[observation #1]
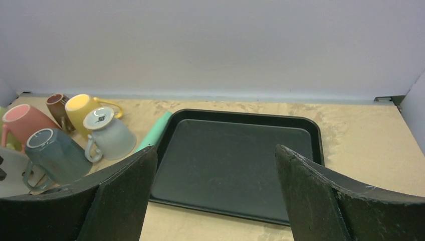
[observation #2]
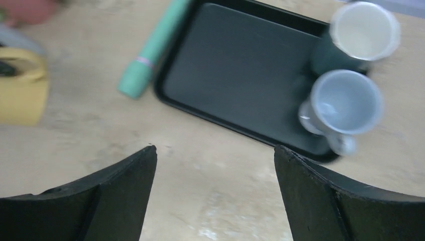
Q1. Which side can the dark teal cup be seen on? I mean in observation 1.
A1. Left

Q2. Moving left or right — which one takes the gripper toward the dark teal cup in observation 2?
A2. Right

